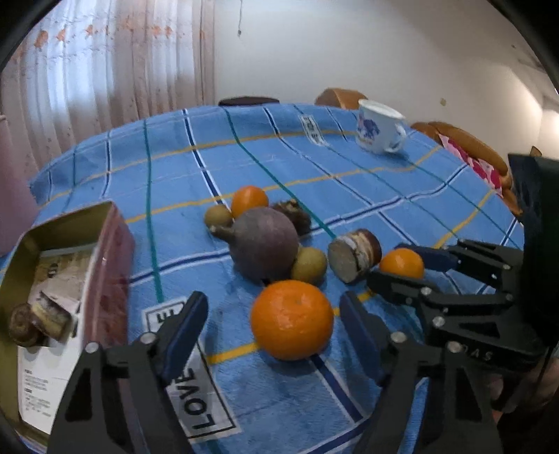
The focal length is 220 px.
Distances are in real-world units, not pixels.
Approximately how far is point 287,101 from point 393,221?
2.444 metres

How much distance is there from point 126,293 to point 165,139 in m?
0.284

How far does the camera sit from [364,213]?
0.219 m

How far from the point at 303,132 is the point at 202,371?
41.3 centimetres

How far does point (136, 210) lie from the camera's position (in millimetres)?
204

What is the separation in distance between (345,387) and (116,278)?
0.167 m

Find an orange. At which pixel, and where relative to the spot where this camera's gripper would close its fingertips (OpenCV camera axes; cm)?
[291, 320], offset (0.9, 0.5, -3.2)

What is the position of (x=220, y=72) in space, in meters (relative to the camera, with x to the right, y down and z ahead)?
(-0.597, -1.894, 1.829)

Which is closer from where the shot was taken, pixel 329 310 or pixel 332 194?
pixel 329 310

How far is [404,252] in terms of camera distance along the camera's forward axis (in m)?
0.142

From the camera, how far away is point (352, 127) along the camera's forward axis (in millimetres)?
425

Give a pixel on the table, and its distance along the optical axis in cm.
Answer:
(349,195), 24.3 cm

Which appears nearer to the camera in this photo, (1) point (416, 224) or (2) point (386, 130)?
(1) point (416, 224)

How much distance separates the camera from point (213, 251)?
17.1 cm

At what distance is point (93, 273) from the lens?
9.3cm

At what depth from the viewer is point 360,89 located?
73.28 inches

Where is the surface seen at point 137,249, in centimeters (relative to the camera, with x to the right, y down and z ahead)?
(-12.3, 0.9, 16.6)

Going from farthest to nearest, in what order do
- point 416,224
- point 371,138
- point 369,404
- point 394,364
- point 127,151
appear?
point 371,138 → point 127,151 → point 416,224 → point 369,404 → point 394,364

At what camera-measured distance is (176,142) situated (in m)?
0.312
